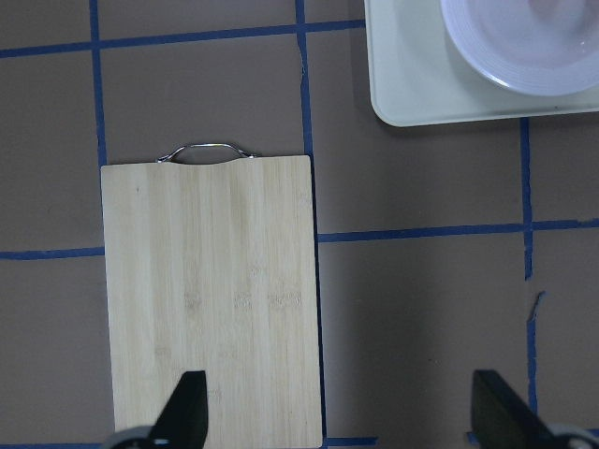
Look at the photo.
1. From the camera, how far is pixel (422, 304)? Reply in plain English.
About 493 millimeters.
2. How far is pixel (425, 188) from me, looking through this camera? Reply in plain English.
488 millimeters, roughly.
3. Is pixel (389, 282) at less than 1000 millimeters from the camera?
Yes.
